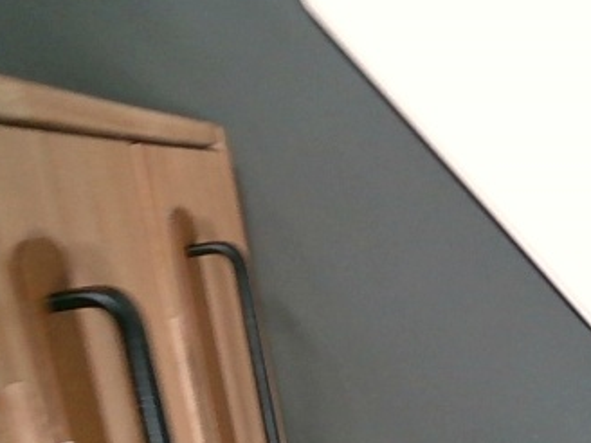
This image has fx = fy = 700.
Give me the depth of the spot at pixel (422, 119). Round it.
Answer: The spot at pixel (422, 119) sits about 51 centimeters away.
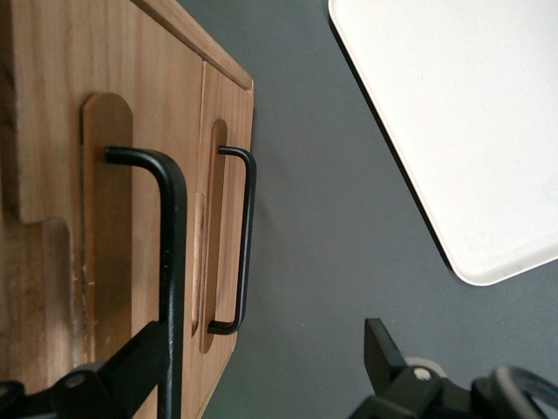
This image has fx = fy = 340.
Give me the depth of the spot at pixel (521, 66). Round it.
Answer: The spot at pixel (521, 66) sits about 35 centimeters away.
